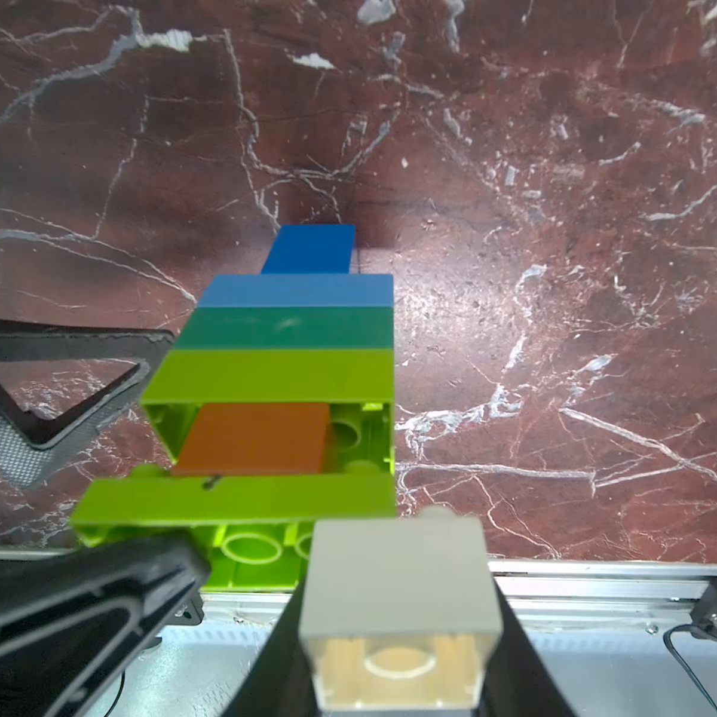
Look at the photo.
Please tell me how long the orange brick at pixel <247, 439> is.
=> My estimate is 3.3cm.
